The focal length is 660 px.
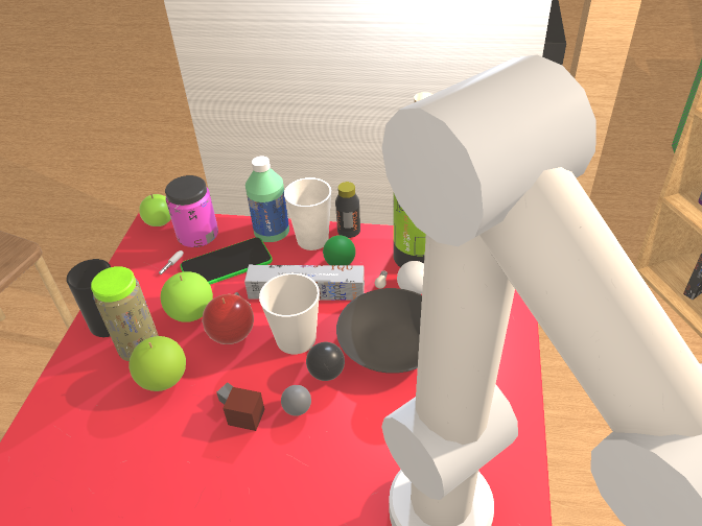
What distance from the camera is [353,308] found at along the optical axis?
103.7cm

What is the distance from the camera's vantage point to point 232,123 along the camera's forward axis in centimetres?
153.4

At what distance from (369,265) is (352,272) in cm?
7.9

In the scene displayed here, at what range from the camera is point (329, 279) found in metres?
1.066

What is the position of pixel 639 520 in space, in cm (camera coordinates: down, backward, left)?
(18.2, -46.7, -20.4)

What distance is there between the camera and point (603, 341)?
1.398 ft

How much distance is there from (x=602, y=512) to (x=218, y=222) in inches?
48.93

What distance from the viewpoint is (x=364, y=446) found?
89.1 cm

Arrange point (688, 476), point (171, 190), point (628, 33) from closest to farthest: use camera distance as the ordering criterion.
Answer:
point (688, 476), point (171, 190), point (628, 33)

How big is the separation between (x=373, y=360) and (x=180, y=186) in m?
0.464

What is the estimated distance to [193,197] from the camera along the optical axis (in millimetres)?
1126

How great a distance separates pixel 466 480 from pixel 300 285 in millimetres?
413

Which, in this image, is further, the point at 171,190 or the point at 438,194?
the point at 171,190

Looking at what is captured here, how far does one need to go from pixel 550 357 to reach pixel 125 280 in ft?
4.963

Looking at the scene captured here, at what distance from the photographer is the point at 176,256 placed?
1.169m

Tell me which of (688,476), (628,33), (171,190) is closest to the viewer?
(688,476)

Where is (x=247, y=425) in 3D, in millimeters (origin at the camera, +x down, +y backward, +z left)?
(226, -910, 145)

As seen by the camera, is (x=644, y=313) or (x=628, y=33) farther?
(x=628, y=33)

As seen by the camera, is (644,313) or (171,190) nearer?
(644,313)

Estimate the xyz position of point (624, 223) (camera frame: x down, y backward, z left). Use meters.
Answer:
(-0.149, -2.524, -1.040)

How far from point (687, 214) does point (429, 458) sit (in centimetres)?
173.4

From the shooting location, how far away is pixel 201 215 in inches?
45.40

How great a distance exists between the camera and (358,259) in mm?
1160
